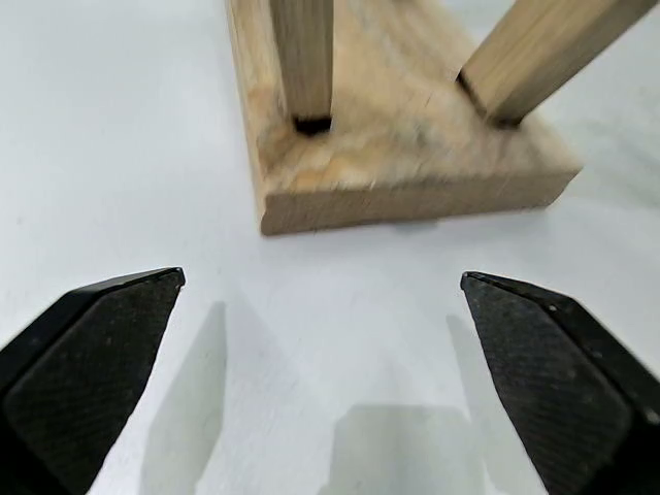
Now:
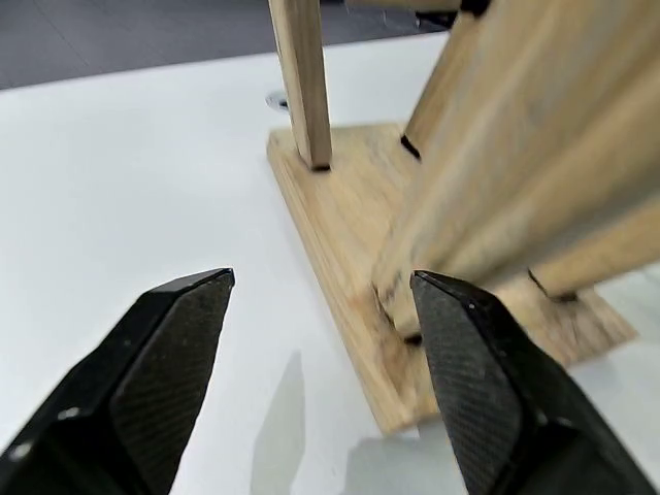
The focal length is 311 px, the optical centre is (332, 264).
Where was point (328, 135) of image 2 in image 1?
out of view
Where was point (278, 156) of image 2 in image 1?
out of view
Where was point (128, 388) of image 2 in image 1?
on the gripper
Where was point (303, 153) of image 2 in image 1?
out of view
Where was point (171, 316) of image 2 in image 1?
on the gripper
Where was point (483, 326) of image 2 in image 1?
on the gripper
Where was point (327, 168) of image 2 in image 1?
out of view
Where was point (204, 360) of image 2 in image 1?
on the gripper
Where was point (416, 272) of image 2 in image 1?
on the gripper
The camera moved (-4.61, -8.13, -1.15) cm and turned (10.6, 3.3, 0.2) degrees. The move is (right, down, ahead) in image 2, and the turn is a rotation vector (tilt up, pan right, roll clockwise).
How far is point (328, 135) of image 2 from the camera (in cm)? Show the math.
Match in image 1: out of view, so can't triangulate
Estimated depth ≈ 19.7 cm
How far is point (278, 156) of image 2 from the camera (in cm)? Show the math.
Match in image 1: out of view, so can't triangulate
Estimated depth ≈ 22.9 cm
